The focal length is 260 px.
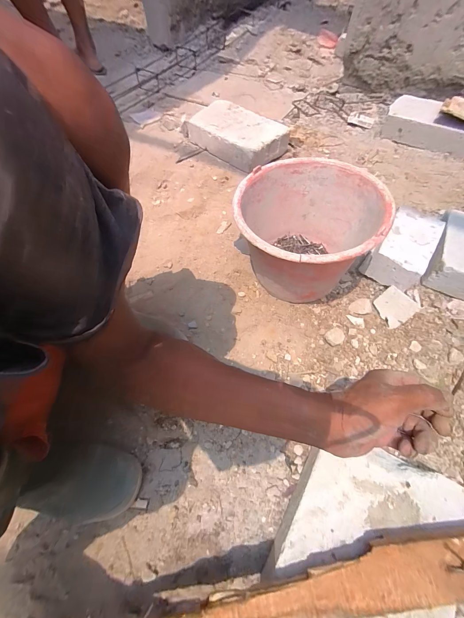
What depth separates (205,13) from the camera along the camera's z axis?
138.9 centimetres

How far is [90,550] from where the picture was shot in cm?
40.1

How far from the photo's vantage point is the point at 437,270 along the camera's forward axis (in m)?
0.556

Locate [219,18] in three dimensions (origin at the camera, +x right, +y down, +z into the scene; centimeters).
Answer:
(-6.8, -157.6, 140.5)

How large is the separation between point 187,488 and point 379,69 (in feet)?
4.807

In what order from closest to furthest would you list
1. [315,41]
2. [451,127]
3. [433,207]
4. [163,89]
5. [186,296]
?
[186,296] → [433,207] → [451,127] → [163,89] → [315,41]

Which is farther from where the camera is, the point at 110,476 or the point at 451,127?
the point at 451,127

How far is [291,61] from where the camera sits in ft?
4.389

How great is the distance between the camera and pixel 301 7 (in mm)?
1617

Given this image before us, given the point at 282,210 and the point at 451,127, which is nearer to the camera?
the point at 282,210

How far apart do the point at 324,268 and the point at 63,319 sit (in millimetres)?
394

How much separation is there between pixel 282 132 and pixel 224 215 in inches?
14.19

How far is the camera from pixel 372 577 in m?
0.298

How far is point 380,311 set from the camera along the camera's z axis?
0.572 meters

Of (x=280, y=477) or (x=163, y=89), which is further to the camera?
(x=163, y=89)

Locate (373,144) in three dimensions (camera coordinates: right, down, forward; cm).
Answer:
(50.3, -58.7, 92.5)

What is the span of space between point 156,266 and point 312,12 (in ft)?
7.088

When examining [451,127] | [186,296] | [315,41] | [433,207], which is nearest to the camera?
[186,296]

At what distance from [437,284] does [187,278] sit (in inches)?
22.74

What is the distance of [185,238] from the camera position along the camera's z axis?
70.8cm

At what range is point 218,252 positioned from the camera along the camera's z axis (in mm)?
680

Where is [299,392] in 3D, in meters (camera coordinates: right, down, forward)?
(0.072, 0.089, 0.278)

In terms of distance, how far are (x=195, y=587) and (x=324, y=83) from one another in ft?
5.625
